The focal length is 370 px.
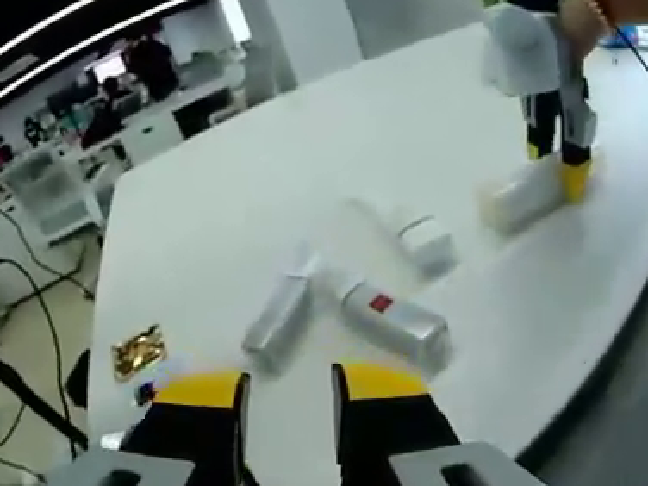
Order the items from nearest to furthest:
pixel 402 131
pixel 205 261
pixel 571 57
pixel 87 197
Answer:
1. pixel 571 57
2. pixel 205 261
3. pixel 402 131
4. pixel 87 197

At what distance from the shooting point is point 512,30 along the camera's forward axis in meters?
0.210

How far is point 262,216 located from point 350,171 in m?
0.146

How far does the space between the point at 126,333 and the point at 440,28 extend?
3.454 metres

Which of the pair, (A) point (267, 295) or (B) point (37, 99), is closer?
(A) point (267, 295)

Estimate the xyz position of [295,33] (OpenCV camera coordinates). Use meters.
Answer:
(-0.213, -1.753, 2.709)

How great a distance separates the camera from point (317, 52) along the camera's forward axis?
112.95 inches

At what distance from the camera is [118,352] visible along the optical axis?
344 mm

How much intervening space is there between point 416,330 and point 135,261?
444mm

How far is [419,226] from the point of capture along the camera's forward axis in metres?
0.326

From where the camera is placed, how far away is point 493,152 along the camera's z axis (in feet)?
1.469

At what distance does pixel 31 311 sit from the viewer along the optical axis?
202.6 cm

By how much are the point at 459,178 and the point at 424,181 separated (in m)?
0.044

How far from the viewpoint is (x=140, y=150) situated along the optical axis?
7.199ft

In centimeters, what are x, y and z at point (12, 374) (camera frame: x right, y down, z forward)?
(-58.1, 28.2, 47.9)

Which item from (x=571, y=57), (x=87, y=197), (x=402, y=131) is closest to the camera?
(x=571, y=57)

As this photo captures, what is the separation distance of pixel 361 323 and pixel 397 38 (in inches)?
150.06

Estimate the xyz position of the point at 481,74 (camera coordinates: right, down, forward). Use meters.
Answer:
(0.382, -0.380, 0.738)

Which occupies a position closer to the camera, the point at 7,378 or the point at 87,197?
the point at 7,378

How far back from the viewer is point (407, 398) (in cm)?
9.0

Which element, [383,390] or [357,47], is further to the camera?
[357,47]

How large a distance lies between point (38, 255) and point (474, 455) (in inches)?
106.59

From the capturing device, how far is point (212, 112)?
2534 mm
